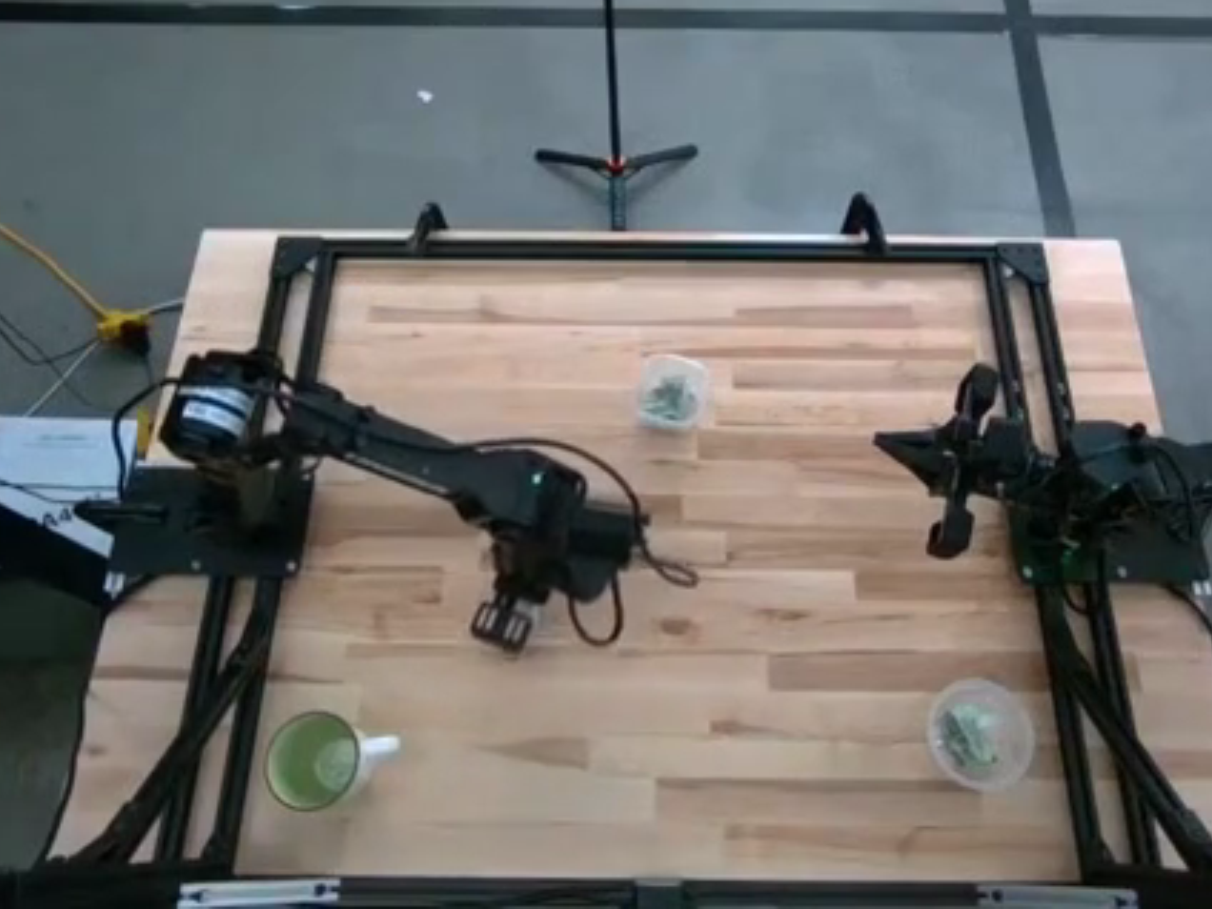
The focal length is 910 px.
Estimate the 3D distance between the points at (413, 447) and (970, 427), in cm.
52.3
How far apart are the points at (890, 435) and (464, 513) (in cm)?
41.7
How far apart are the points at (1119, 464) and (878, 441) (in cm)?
21.1
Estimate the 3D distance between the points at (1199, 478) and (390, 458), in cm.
73.5
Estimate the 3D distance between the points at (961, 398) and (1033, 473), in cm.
11.5
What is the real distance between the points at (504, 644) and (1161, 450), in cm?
65.4
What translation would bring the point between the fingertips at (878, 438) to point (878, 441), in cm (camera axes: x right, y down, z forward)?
-0.2, 0.2, -0.6
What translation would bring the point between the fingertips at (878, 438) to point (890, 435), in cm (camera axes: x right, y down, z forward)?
0.9, -0.3, -0.7
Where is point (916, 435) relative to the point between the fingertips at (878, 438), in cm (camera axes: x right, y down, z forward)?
3.3, -0.3, -1.2
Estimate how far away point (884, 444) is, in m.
0.891
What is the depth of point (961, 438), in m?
0.875
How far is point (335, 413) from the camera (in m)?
0.688
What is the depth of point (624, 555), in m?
0.824
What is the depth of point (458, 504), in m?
0.764
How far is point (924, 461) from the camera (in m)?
0.876
